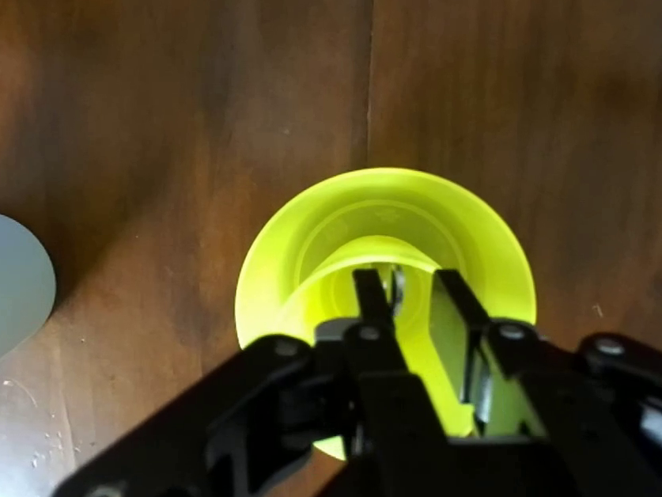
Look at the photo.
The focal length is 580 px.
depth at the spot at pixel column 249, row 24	25.6 cm
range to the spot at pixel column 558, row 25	25.0 cm
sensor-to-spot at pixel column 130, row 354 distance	29.5 cm
